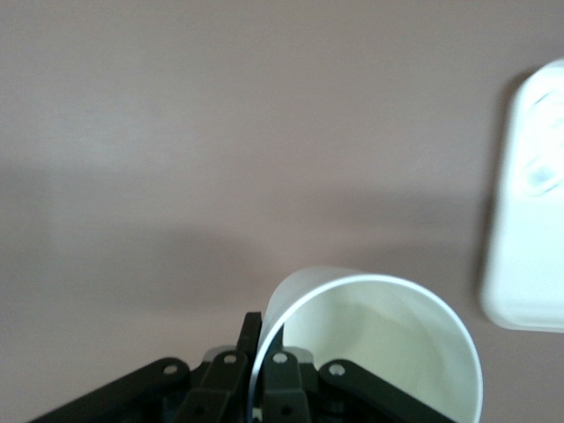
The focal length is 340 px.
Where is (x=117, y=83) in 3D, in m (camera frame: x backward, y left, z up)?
(-0.274, 0.135, 0.107)

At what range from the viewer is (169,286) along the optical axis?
29.6 cm

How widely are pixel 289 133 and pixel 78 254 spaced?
20.7 cm

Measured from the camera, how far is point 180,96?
0.907ft

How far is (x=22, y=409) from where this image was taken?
1.004 ft

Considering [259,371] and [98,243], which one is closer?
[259,371]

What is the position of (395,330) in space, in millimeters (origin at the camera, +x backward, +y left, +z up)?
(-180, -58, -61)

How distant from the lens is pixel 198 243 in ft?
0.958

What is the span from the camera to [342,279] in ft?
0.408

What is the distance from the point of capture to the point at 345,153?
0.286 metres

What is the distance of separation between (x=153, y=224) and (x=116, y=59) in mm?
136

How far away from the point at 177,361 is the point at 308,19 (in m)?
0.266

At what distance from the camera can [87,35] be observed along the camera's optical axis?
26.9 cm

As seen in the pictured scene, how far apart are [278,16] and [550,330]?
14.39 inches

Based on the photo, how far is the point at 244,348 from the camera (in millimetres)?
129

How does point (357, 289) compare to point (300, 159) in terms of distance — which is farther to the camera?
point (300, 159)

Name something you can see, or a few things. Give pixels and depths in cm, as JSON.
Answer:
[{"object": "tray", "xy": [527, 239], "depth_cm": 29.6}]

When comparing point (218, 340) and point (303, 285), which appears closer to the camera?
point (303, 285)
